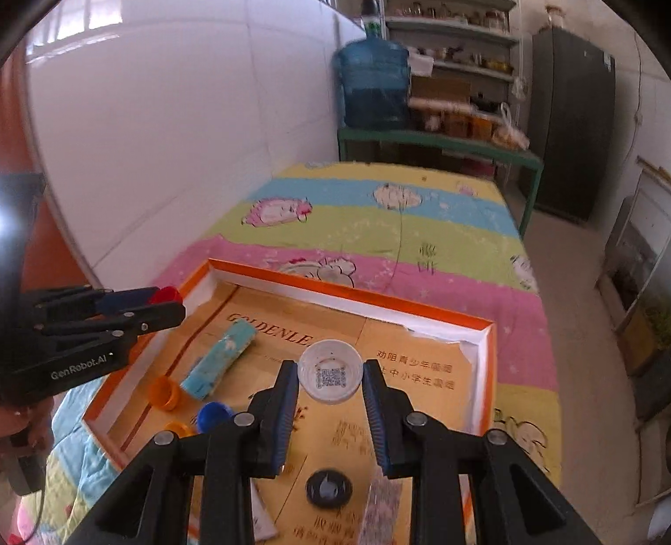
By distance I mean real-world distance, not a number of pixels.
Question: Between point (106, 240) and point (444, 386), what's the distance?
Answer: about 15.7 inches

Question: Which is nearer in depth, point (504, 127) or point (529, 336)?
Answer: point (529, 336)

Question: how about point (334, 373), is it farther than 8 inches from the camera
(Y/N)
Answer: N

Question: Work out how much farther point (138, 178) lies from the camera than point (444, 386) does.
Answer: about 3.6 inches

